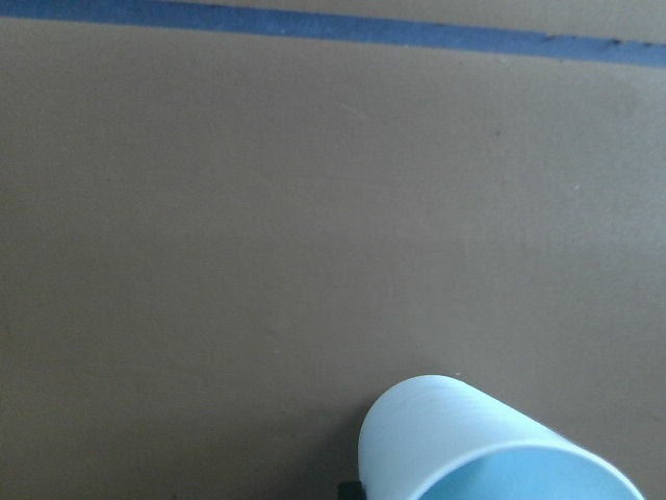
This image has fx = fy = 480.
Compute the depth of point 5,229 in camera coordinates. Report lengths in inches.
about 7.1 in

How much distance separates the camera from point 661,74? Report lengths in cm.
about 20.8 cm

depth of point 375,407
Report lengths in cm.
about 19.7 cm

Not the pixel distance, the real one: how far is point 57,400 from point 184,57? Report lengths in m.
about 0.140 m

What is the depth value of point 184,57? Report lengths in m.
about 0.184 m

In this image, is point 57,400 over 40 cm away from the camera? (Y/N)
N

